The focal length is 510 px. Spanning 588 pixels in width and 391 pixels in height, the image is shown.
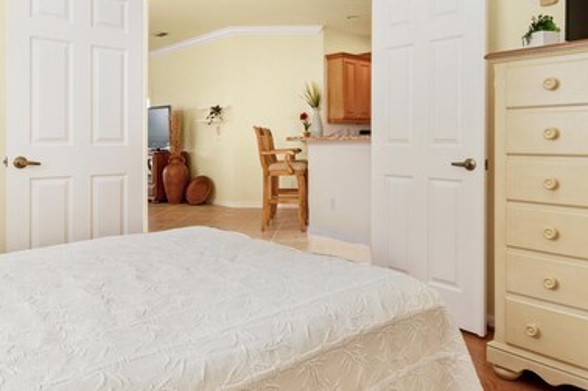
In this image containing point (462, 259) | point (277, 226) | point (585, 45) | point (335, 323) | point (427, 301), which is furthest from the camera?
point (277, 226)

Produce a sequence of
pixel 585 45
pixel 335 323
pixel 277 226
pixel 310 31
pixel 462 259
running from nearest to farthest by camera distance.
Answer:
pixel 335 323 → pixel 585 45 → pixel 462 259 → pixel 277 226 → pixel 310 31

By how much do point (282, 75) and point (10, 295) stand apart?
20.6 feet

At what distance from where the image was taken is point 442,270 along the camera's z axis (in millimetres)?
2914

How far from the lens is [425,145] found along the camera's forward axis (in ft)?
9.55

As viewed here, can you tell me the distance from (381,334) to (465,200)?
1669mm

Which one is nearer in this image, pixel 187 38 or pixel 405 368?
pixel 405 368

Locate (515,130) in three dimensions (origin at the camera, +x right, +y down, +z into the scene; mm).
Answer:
(975, -288, 2172)

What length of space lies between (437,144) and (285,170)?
10.4ft

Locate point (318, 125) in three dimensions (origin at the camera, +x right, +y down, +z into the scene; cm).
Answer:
(30, -87, 621)

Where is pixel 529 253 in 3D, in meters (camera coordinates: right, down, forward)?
(1.01, 0.24, 2.16)

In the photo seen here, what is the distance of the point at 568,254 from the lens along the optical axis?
2019 mm

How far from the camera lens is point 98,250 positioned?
1.89 m

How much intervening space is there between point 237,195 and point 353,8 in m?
3.24

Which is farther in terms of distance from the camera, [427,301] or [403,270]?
[403,270]

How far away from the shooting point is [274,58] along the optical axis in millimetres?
7290

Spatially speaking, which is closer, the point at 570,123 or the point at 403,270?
the point at 570,123

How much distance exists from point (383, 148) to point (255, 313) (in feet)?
7.10

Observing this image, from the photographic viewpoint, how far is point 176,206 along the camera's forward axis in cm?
800

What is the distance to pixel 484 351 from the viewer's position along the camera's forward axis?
2.58m

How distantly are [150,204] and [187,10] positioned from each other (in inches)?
128

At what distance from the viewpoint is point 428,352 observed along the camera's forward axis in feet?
4.53

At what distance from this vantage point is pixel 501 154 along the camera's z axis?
7.34 feet
